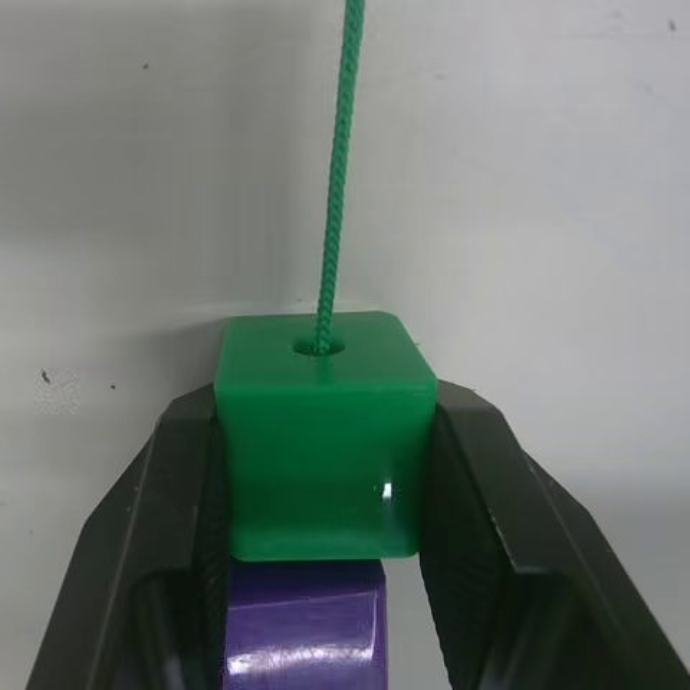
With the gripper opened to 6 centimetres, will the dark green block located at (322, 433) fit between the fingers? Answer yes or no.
yes
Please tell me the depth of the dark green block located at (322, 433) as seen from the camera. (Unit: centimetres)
7.5 centimetres
